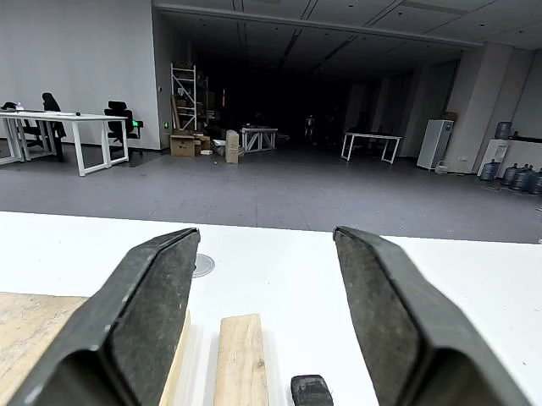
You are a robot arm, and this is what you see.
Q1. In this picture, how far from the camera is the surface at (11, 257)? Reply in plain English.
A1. The surface at (11, 257) lies at roughly 31.7cm from the camera.

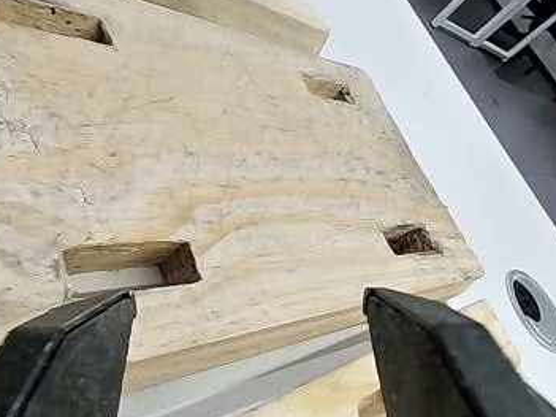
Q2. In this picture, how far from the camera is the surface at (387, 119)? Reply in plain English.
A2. The surface at (387, 119) lies at roughly 27.7cm from the camera.

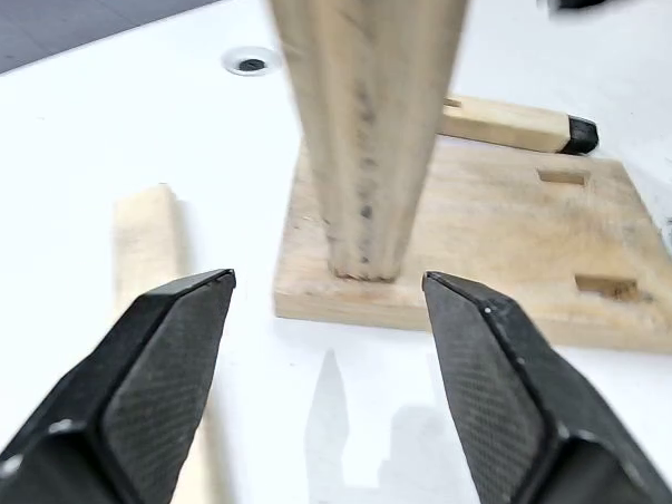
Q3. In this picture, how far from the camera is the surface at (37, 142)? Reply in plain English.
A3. The surface at (37, 142) lies at roughly 27.7cm from the camera.

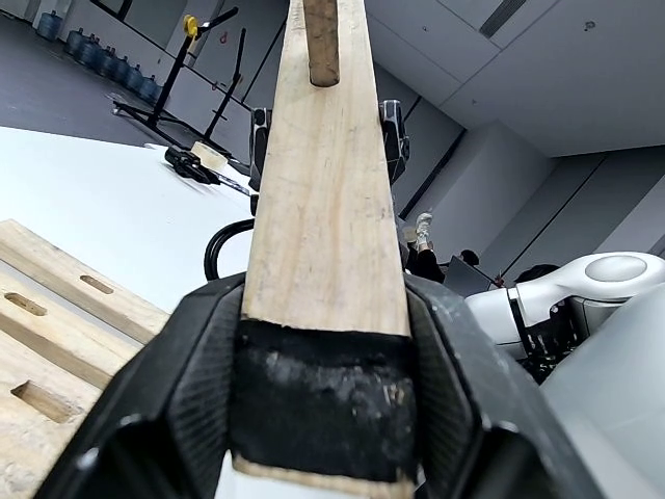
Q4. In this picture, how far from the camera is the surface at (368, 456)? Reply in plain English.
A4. The surface at (368, 456) lies at roughly 6.7cm from the camera.

